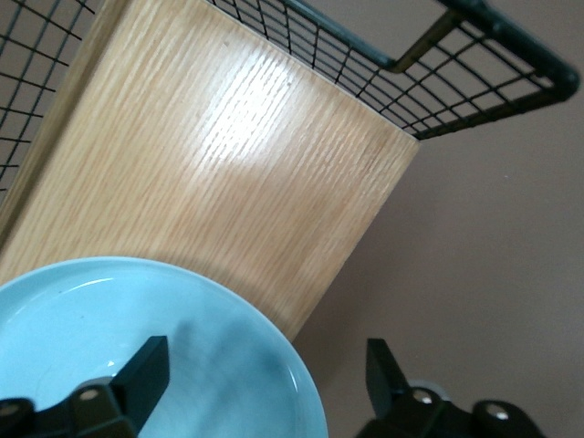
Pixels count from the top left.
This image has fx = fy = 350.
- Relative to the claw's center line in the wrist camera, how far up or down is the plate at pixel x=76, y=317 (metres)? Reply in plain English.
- It's 0.016 m up.
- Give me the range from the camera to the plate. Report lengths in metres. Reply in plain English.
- About 0.161 m.
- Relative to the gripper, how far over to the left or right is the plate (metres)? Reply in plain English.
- Close to 0.089 m left.
